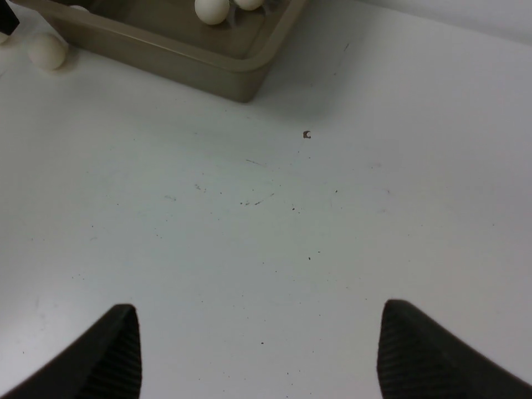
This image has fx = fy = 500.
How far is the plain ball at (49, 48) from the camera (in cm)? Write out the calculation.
True size ≈ 4.0 cm
Opposite edges: (34, 64), (59, 39)
Apparent size = sqrt((59 - 34)^2 + (64 - 39)^2) = 35 px
Distance = focal length * true size / apparent size = 500 * 4.0 / 35 = 57.1 cm
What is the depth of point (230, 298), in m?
0.449
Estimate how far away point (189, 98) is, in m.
0.555
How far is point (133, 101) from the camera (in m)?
0.557
